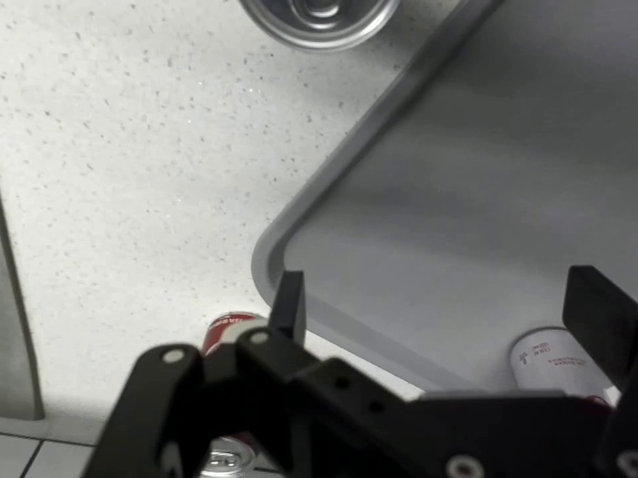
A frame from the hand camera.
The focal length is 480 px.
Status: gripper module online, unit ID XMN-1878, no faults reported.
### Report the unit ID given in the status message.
The unit ID is XMN-1878.

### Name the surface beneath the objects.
The objects are on a white speckled countertop, with part of it covered by a grey tray.

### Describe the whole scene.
A black two-fingered gripper hangs over a pale speckled surface and a large grey tray with a raised rim. One can stands near the top edge, a red and white can lies partly behind the gripper at the bottom, and a pale can with printed text lies in the tray near the right finger. Part of another grey object shows at the left edge.

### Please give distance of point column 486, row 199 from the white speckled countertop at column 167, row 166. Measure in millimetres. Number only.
200

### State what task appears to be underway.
The gripper seems to be moving cans into or out of a grey tray.

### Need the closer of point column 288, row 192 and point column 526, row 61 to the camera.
point column 526, row 61

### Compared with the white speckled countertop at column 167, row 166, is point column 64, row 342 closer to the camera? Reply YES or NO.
NO.

